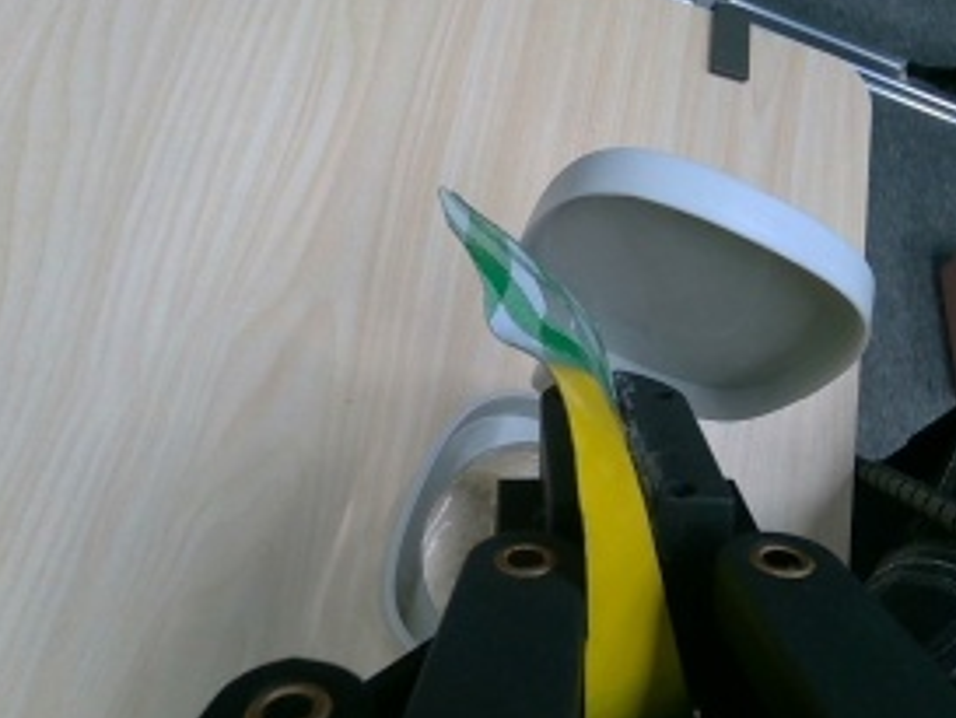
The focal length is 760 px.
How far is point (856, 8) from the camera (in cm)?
133.5
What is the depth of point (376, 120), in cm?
32.9
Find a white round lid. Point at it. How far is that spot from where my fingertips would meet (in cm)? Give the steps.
Where the fingertips would meet: at (604, 439), depth ≈ 11.4 cm
White round lid: at (723, 288), depth ≈ 16.5 cm
Forward = object depth − fingertip depth = 16.5 − 11.4 = 5.1 cm
Right of the fingertips ≈ 3.0 cm
Down from the fingertips ≈ -2.9 cm
Distance = √(forward² + right² + down²) = √(5.1² + 3.0² + (-2.9)²) = 6.6 cm
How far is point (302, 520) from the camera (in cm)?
27.6
